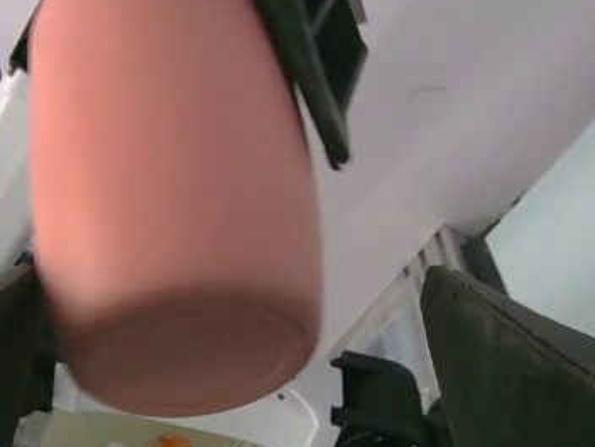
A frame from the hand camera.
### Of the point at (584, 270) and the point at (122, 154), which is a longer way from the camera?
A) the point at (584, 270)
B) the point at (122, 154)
A) the point at (584, 270)

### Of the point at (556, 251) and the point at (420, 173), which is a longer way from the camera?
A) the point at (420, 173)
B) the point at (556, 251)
A) the point at (420, 173)

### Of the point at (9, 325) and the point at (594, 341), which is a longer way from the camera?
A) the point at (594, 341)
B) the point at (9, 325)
B) the point at (9, 325)

